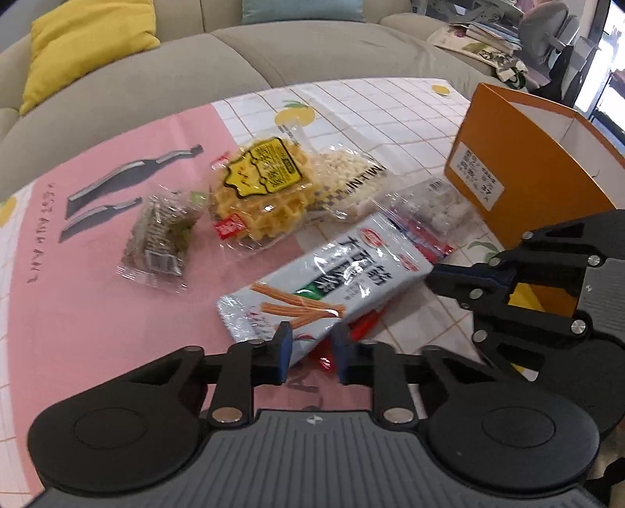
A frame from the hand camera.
Q1. Give the pixel coordinates of the tabletop. Not visible? Then just say absent.
A1. (x=97, y=312)

Q2. How far is the point at (x=466, y=137) from me, looking through this camera? I need it in m. Tell me briefly.
A2. Roughly 0.240 meters from the viewpoint.

Q3. Is there a white snack packet in view? Answer yes or no.
A3. Yes.

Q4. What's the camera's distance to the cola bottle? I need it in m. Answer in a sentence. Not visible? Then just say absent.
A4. absent

Q5. Give a pixel on the orange box, and its distance along the optical axis in m. Not visible? Then just say absent.
A5. (x=519, y=172), 0.195 meters

